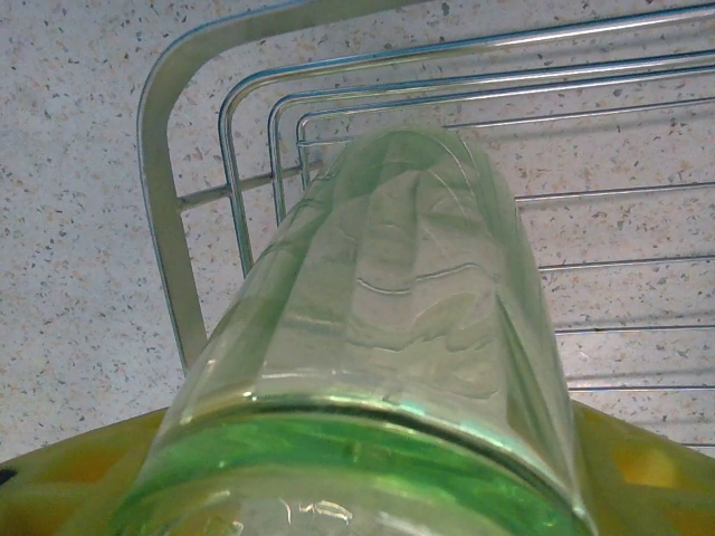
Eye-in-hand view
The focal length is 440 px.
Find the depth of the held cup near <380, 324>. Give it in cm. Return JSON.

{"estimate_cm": 6.8}

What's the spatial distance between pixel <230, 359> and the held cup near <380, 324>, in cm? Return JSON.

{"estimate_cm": 2.3}

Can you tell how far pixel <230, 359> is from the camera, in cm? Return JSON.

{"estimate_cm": 6.3}

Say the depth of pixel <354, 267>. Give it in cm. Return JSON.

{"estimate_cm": 7.9}

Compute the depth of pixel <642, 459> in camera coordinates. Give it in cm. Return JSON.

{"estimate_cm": 6.3}

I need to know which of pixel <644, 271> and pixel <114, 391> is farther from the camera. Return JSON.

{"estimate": "pixel <114, 391>"}

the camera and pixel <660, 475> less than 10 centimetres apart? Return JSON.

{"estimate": true}

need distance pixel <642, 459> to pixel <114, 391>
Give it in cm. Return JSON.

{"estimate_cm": 26.4}

